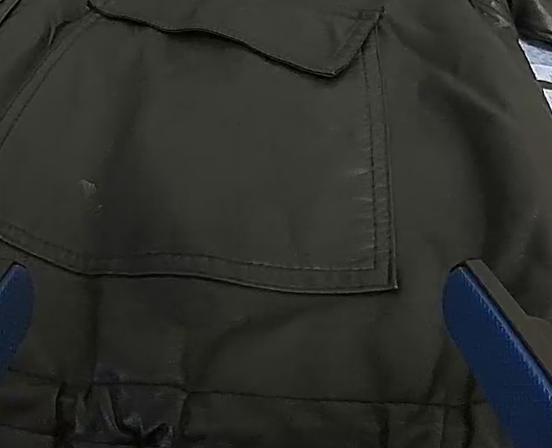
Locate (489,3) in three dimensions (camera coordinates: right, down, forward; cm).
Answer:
(11.4, -10.9, 22.7)

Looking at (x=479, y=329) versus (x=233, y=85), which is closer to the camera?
(x=479, y=329)

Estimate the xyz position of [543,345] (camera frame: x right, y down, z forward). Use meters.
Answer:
(0.050, 0.025, 0.083)

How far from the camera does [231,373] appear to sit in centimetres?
14.3

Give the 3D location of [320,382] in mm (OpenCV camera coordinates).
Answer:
(13, 46, 141)

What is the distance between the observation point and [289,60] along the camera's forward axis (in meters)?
0.218

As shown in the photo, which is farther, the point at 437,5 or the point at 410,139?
the point at 437,5

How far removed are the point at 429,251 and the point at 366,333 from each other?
38mm

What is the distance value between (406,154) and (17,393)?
16.4 centimetres

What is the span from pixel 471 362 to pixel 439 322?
2.00 inches

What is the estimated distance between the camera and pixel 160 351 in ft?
0.486

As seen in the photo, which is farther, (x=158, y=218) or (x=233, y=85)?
(x=233, y=85)

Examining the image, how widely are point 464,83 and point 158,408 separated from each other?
0.172m

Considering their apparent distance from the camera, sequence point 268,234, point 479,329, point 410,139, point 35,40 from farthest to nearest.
point 35,40
point 410,139
point 268,234
point 479,329

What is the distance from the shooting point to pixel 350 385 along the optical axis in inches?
5.55

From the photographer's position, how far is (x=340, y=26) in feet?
0.769

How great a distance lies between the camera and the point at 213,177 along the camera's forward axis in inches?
7.31

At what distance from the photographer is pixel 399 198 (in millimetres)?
180

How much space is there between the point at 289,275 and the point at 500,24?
16.7 cm

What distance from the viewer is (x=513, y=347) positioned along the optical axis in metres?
0.085

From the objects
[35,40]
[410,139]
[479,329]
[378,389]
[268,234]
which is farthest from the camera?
[35,40]

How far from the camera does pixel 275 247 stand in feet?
0.558

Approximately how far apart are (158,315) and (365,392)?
0.223 feet
